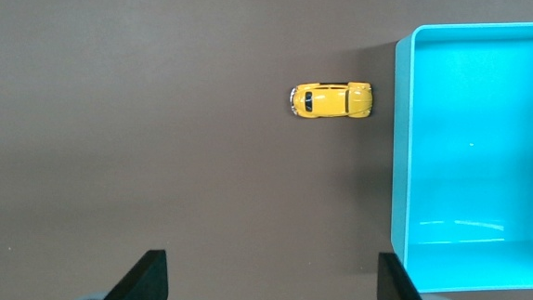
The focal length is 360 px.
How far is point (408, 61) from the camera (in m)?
0.39
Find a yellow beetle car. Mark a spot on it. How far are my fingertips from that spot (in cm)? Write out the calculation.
Where the fingertips would meet: pixel (275, 260), depth ≈ 16.4 cm
Yellow beetle car: pixel (349, 99), depth ≈ 46.4 cm
Forward = object depth - fingertip depth = 46.4 - 16.4 = 30.0 cm
Right of the fingertips ≈ 7.5 cm
Down from the fingertips ≈ -9.8 cm
Straight-line distance = sqrt(forward^2 + right^2 + down^2) = sqrt(30.0^2 + 7.5^2 + (-9.8)^2) = 32.4 cm
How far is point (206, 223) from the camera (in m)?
0.53
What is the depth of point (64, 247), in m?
0.53
